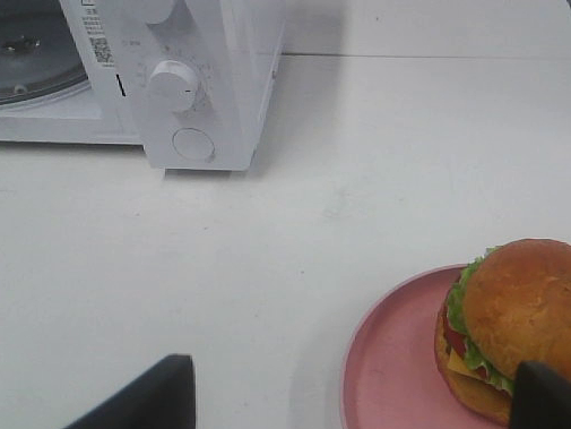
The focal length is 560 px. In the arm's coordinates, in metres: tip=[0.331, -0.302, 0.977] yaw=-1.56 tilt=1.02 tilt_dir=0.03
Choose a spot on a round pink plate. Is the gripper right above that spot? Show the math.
Round pink plate: at (404, 420)
Going straight down, the gripper lands: below the picture
Gap right in the picture ≈ 0.028 m
Gap up in the picture ≈ 0.089 m
Picture right, in the arm's axes = (cos(yaw), sin(yaw)) = (cos(-1.56), sin(-1.56)) = (0.011, -1.000)
Picture up, in the arm's axes = (-sin(yaw), cos(yaw)) = (1.000, 0.011)
Move = gap right × picture right + gap up × picture up = 0.028 × (0.011, -1.000) + 0.089 × (1.000, 0.011) = (0.089, -0.027) m
Goal = tip + move = (0.331, -0.302) + (0.089, -0.027) = (0.420, -0.329) m
Distance to move = √(0.089² + (-0.027)²) = 0.093 m
Lined up (within 0.02 m)? 0.093 ≥ 0.02, so no
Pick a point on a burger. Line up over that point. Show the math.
Burger: at (539, 324)
Going straight down, the gripper lands: below the picture
Gap right in the picture ≈ 0.098 m
Gap up in the picture ≈ 0.108 m
Picture right, in the arm's axes = (cos(yaw), sin(yaw)) = (cos(-1.56), sin(-1.56)) = (0.011, -1.000)
Picture up, in the arm's axes = (-sin(yaw), cos(yaw)) = (1.000, 0.011)
Move = gap right × picture right + gap up × picture up = 0.098 × (0.011, -1.000) + 0.108 × (1.000, 0.011) = (0.109, -0.097) m
Goal = tip + move = (0.331, -0.302) + (0.109, -0.097) = (0.440, -0.399) m
Distance to move = √(0.109² + (-0.097)²) = 0.146 m
Already lined up (within 0.02 m)? 0.146 ≥ 0.02, so no
